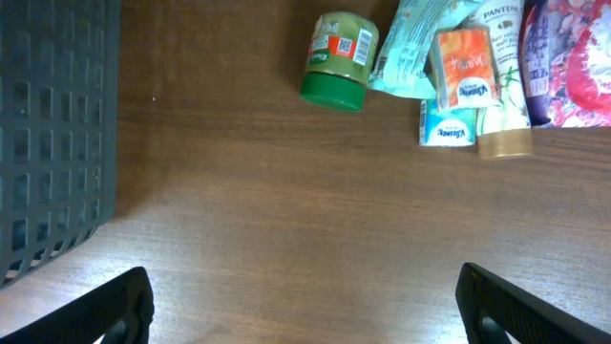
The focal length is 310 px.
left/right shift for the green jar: 32 mm to the right
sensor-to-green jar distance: 295 mm
